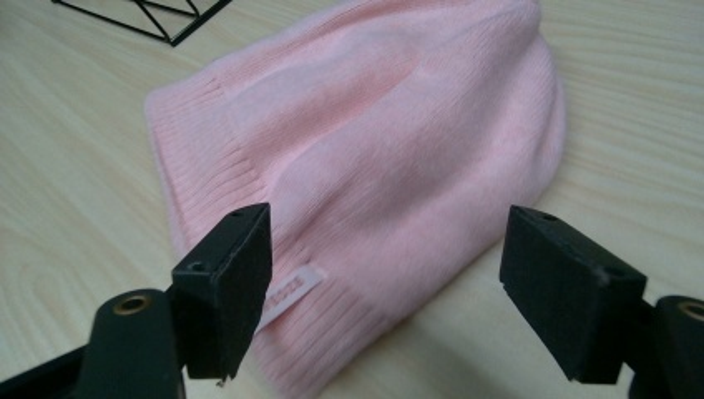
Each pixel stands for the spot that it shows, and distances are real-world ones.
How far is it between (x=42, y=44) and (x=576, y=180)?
42.6 cm

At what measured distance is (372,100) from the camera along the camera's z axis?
0.559ft

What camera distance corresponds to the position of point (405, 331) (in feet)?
0.463

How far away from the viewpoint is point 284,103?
17.1cm

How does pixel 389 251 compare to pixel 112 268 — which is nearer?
pixel 389 251

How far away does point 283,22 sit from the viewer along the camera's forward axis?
271mm

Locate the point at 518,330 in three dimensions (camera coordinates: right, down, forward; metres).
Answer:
(0.063, 0.049, 0.135)

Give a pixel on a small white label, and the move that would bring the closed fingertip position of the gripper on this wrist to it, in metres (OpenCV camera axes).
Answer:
(293, 293), offset (-0.031, 0.028, 0.022)

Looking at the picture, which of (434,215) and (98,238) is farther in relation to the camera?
(98,238)

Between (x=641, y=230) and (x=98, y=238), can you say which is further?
(x=98, y=238)

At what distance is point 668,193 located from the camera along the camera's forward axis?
15.3 cm

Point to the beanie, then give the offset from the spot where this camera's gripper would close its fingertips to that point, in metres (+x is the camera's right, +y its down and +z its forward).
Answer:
(374,157), offset (0.001, -0.024, 0.035)

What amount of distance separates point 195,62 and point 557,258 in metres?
0.269

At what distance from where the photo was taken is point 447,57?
0.540ft

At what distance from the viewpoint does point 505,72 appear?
0.544ft

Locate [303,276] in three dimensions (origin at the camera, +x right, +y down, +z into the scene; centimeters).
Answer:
(-1.9, 3.0, 13.9)

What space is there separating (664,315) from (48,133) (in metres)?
0.329

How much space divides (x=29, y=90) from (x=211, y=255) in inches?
12.69

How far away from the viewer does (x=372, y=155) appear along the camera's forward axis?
0.147 metres
